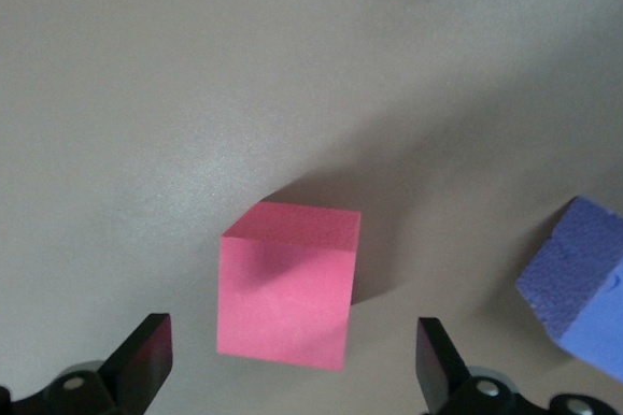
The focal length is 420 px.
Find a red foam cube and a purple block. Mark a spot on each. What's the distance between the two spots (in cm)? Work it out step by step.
Red foam cube: at (287, 256), depth ≈ 18.2 cm
Purple block: at (591, 284), depth ≈ 17.5 cm
Offset in the image plane ≈ 12.9 cm
Depth offset = 18.2 - 17.5 = 0.7 cm
Total distance = sqrt(offset in the image plane^2 + depth offset^2) = sqrt(12.9^2 + 0.7^2) = 12.9 cm
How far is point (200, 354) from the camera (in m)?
0.271
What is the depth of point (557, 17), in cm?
19.9
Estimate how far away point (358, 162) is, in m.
0.228
